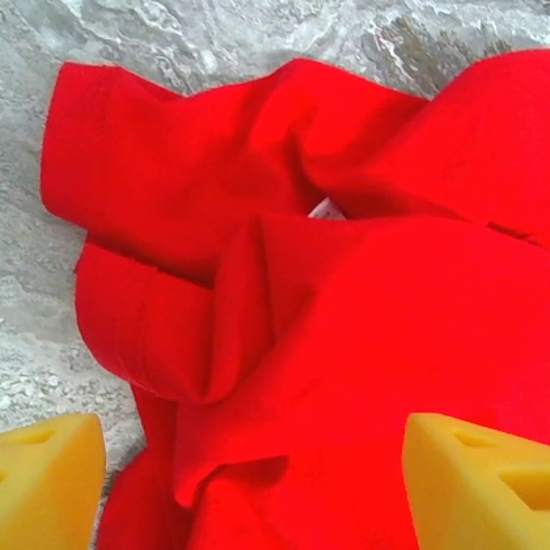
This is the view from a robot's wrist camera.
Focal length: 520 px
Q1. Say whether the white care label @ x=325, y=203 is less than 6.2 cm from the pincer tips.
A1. No

